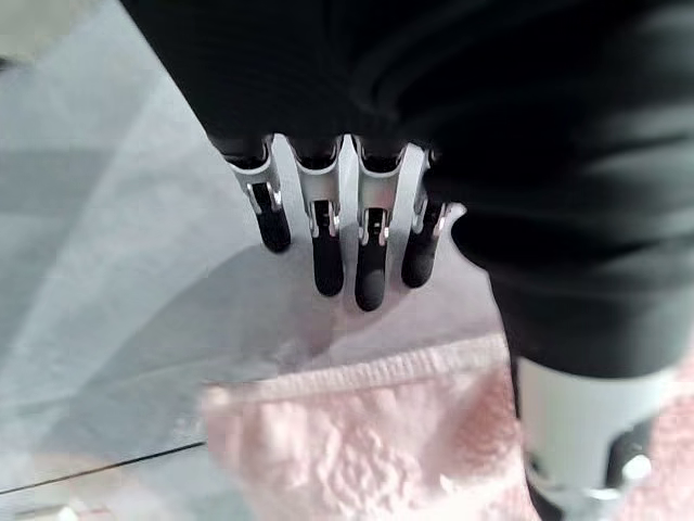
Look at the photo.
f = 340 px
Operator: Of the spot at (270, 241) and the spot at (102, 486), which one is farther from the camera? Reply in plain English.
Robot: The spot at (102, 486) is the more distant one.
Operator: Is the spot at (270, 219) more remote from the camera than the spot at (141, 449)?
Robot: no
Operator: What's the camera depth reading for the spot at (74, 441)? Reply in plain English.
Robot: Depth: 30.7cm.
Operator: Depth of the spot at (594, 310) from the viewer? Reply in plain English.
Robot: The spot at (594, 310) sits about 6.7cm away.
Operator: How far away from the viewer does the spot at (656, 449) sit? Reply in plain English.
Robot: Estimated at 16.6cm.
